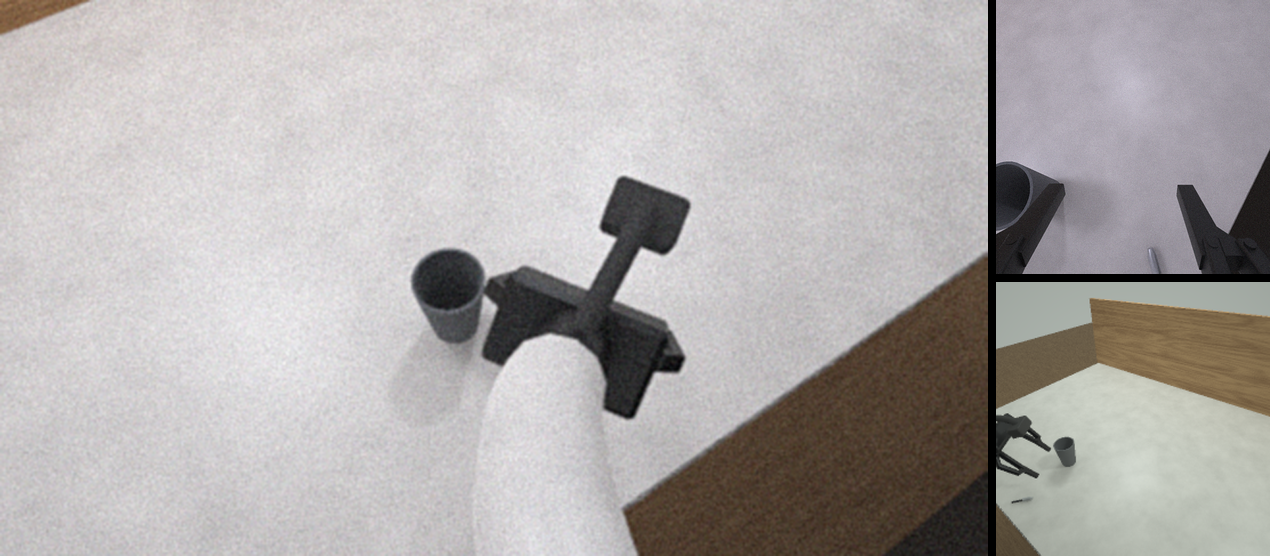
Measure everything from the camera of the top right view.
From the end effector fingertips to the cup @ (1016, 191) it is 0.184 metres.
